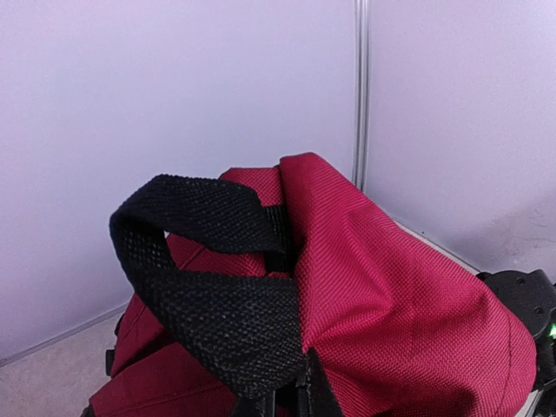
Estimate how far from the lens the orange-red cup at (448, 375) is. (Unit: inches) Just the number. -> not in frame
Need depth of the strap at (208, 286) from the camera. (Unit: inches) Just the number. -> 3
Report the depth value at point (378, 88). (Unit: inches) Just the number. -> 30
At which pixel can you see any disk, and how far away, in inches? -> no disk visible
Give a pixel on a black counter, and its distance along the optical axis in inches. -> black counter not found
